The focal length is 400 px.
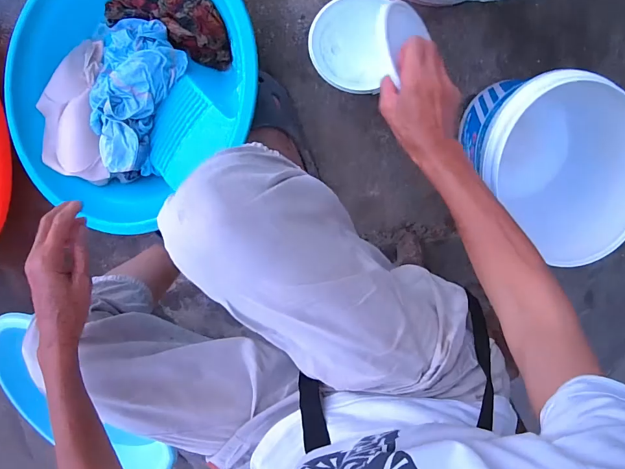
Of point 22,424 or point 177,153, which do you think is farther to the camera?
point 22,424

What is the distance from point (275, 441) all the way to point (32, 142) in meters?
0.635

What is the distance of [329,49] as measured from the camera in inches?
22.89

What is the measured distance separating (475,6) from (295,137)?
40.1 cm

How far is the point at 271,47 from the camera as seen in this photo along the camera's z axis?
2.074ft

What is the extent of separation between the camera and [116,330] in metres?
0.424

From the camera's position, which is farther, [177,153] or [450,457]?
[177,153]

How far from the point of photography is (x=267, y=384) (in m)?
0.470

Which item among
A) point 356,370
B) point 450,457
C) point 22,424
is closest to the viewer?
point 450,457

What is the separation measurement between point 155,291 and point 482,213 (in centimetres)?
46.3

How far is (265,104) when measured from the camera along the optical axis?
655 mm

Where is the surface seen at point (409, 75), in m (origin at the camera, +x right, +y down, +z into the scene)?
(0.099, -0.162, 0.377)

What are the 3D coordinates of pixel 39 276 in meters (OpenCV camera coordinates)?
(-0.254, 0.041, 0.306)

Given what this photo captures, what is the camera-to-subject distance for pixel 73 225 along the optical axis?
1.106ft

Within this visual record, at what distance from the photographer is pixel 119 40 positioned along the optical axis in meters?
0.556

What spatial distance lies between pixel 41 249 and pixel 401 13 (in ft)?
1.551

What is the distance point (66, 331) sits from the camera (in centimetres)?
31.0

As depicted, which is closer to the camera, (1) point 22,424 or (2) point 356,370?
(2) point 356,370

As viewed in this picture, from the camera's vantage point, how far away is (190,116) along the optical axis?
57.5cm

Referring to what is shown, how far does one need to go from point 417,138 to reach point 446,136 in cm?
3.2

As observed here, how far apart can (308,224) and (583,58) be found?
643 millimetres

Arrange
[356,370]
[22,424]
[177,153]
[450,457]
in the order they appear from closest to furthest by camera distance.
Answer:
[450,457] < [356,370] < [177,153] < [22,424]

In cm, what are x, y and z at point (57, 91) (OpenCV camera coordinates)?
(-46.7, -25.1, 58.1)
